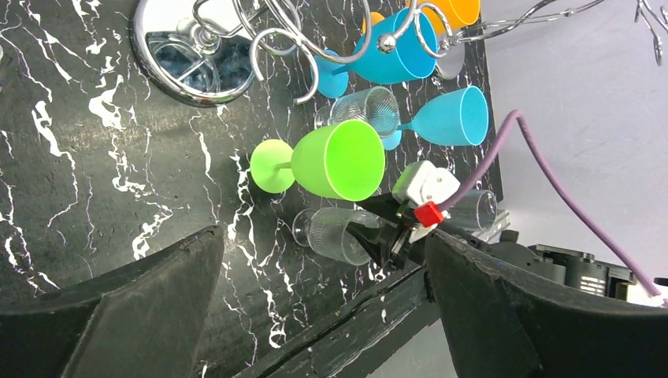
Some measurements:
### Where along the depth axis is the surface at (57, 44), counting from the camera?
Along the camera's viewing axis, the surface at (57, 44) is 32.3 centimeters out.

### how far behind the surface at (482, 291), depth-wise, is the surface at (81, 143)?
How much farther the surface at (81, 143) is than the surface at (482, 291) from the camera: 24.2 centimeters.

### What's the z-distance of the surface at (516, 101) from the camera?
The surface at (516, 101) sits 82.9 centimeters from the camera.

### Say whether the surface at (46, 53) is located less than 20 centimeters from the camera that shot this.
no

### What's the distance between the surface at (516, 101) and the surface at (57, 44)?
The estimated distance from the surface at (57, 44) to the surface at (516, 101) is 88.6 centimeters.

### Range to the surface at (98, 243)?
The surface at (98, 243) lies at roughly 34.7 centimeters from the camera.

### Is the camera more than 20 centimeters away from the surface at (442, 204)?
yes

